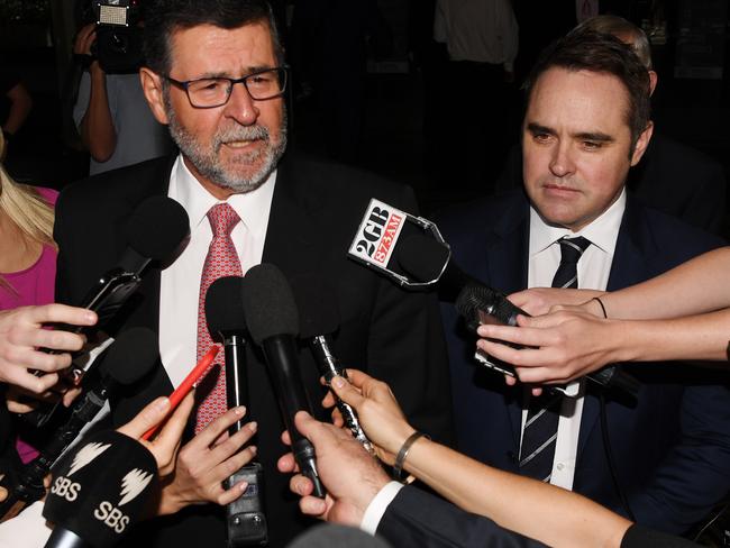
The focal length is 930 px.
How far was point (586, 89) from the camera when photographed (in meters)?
2.43

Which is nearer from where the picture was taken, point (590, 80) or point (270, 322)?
point (270, 322)

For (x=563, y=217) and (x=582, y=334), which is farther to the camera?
(x=563, y=217)

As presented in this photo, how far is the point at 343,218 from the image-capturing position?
7.84 ft

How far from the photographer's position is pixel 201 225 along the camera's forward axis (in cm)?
238

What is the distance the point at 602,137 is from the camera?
2412 millimetres

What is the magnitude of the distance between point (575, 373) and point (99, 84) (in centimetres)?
271

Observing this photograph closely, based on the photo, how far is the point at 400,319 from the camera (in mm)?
2352

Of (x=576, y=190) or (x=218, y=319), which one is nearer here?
(x=218, y=319)

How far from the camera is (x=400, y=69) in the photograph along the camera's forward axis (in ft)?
42.7

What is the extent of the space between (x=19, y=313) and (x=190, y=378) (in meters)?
0.48

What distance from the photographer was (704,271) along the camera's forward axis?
2.29m

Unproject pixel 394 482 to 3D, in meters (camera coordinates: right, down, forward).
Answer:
(0.05, 0.38, 1.71)

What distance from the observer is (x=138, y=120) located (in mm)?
4082

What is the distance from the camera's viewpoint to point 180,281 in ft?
7.63

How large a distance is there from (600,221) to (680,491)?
725 millimetres

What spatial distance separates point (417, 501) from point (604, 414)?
0.73 m

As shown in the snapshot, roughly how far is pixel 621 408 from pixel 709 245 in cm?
53

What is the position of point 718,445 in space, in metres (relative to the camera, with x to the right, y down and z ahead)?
(0.89, 0.43, 2.34)

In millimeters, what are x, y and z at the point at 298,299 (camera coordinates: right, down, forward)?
(-143, 54, 1988)

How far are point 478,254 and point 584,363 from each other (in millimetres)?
677
